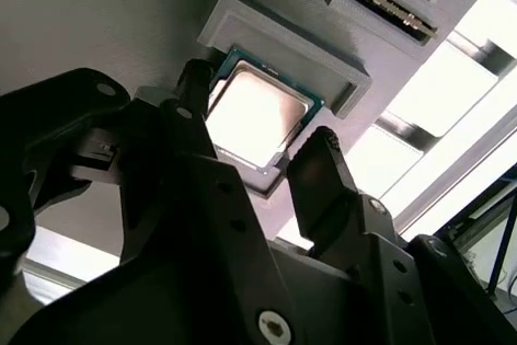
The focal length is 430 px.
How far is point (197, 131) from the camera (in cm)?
10.9
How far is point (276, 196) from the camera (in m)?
0.171
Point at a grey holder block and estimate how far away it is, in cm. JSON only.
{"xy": [234, 24], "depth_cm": 13.5}
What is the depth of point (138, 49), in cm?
15.2
